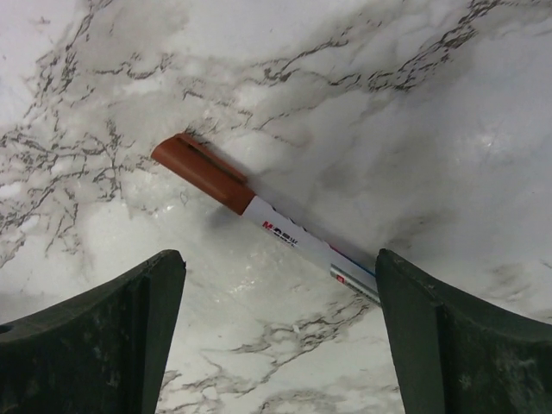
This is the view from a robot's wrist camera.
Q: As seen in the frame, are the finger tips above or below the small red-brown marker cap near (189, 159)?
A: below
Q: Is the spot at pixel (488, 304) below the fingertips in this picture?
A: yes
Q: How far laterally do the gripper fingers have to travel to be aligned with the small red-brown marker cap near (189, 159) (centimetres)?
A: 3.5 cm left
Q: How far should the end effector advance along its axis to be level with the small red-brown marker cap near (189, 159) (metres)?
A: 0.028 m
